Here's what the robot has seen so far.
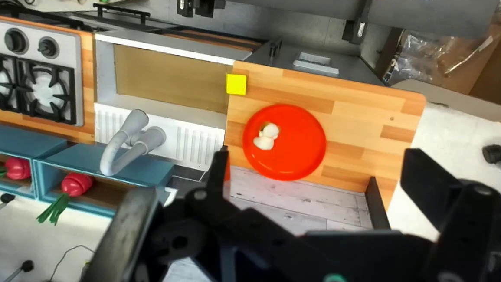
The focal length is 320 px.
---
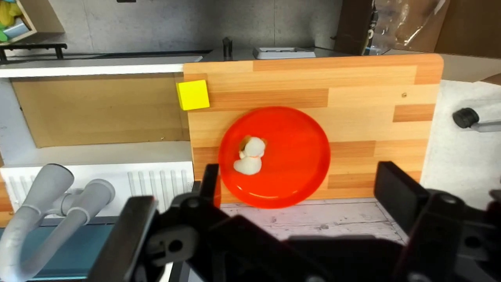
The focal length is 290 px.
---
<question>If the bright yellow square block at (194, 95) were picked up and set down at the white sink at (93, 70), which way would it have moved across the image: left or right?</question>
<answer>Left</answer>
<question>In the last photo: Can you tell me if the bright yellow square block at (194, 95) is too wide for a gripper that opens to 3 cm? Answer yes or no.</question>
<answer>Yes</answer>
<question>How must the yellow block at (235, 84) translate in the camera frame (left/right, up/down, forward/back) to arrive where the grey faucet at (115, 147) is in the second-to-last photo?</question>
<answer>Left 22.0 cm, then down 12.8 cm, then back 6.8 cm</answer>
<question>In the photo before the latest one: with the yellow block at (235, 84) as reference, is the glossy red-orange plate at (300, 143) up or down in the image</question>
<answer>Down</answer>
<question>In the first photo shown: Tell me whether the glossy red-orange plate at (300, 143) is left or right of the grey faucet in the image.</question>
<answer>Right</answer>
